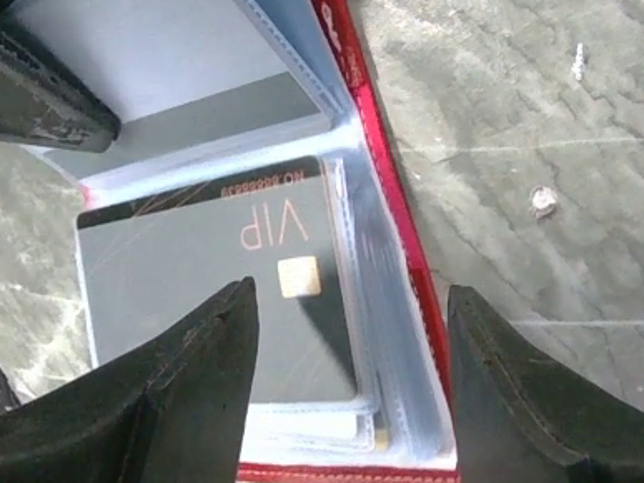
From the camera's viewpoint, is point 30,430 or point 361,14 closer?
point 30,430

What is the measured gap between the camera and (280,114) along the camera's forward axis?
0.158 meters

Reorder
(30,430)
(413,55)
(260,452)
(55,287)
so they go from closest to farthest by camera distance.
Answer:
1. (30,430)
2. (413,55)
3. (260,452)
4. (55,287)

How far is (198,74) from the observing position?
0.157 metres

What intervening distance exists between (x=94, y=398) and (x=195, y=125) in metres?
0.092

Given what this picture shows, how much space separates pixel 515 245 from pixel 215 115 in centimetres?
7.3

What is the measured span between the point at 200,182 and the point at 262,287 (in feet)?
0.099

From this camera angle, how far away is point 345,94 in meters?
0.155

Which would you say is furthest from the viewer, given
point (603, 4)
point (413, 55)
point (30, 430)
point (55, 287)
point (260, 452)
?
point (55, 287)

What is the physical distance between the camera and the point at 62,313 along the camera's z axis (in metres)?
0.251

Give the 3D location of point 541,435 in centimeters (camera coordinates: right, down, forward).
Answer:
(2.2, 1.9, 7.1)

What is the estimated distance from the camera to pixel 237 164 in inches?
6.75

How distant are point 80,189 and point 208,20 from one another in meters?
0.095

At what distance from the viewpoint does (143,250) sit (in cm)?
18.8

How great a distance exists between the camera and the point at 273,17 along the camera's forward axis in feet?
0.489

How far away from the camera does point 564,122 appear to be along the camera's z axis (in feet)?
0.453

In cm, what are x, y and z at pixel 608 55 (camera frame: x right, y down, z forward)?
(5.3, -3.5, 12.9)

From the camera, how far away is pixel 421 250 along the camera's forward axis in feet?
0.543

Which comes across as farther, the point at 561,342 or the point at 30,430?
the point at 561,342

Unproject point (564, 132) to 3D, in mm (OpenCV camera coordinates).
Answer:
(48, -22, 139)

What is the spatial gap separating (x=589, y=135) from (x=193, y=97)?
85 millimetres

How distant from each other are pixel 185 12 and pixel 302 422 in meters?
0.093
